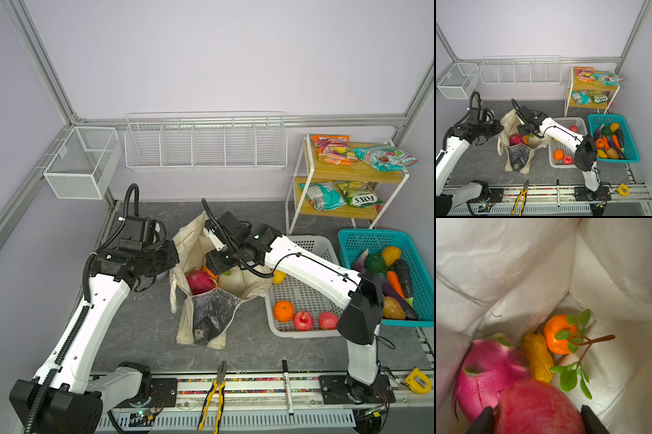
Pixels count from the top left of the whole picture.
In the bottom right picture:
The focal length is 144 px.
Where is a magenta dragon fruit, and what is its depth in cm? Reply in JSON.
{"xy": [488, 373], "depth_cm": 14.3}
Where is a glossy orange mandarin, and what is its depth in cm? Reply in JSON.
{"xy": [552, 344], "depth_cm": 22.3}
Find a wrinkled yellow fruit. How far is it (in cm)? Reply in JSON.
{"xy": [537, 360], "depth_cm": 20.9}
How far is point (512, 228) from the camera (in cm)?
7.8
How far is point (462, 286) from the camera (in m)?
0.095
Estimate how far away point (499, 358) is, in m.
0.150
